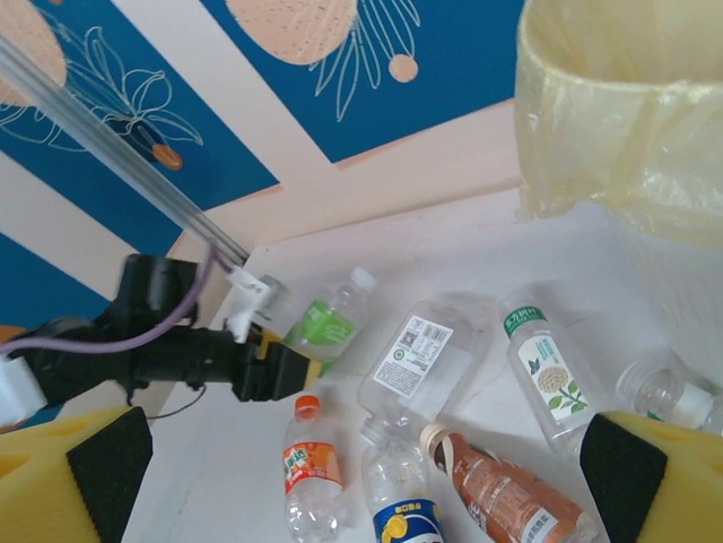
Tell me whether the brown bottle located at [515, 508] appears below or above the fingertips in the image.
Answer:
Below.
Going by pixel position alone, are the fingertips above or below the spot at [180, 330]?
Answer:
Below.
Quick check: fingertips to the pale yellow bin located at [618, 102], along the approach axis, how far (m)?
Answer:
Approx. 0.103 m.
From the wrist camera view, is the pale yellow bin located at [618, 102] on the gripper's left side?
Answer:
No.
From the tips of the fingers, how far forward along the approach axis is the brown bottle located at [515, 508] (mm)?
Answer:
Approx. 136 mm.
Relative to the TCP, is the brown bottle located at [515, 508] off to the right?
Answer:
Yes.
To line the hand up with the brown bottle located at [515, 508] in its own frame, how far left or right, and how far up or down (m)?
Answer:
0.108 m right, then 0.218 m down.
